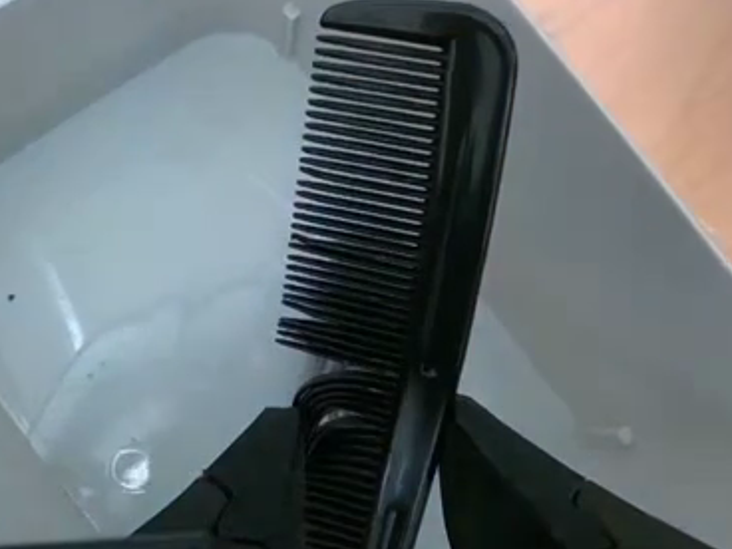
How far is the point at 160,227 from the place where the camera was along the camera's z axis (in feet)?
0.580

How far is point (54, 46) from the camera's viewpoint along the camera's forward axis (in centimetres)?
15.1

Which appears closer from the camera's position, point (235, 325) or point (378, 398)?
point (378, 398)

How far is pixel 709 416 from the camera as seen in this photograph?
0.463 feet

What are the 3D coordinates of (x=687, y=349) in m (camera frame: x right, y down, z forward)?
(0.065, 0.015, 0.135)

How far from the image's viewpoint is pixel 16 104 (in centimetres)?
15.8

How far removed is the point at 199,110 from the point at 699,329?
0.138 metres

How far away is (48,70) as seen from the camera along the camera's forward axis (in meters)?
0.156

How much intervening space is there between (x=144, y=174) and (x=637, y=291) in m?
0.129

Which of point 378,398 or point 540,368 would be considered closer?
point 378,398

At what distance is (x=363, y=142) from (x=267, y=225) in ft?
0.284

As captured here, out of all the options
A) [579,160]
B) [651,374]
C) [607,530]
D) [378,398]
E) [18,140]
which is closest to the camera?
[607,530]

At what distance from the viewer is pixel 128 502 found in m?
0.161

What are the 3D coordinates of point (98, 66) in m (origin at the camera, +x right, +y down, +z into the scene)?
(-0.071, -0.055, 0.168)

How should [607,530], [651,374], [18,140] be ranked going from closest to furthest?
1. [607,530]
2. [651,374]
3. [18,140]

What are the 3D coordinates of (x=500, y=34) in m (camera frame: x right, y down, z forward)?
(0.018, -0.033, 0.093)

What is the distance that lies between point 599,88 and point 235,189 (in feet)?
0.395

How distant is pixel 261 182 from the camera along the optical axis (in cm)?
18.4

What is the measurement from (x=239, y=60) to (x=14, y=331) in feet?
0.324

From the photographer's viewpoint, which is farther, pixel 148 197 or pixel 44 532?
pixel 148 197

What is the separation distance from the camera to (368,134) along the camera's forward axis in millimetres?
100

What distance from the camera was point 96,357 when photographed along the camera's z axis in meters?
0.167
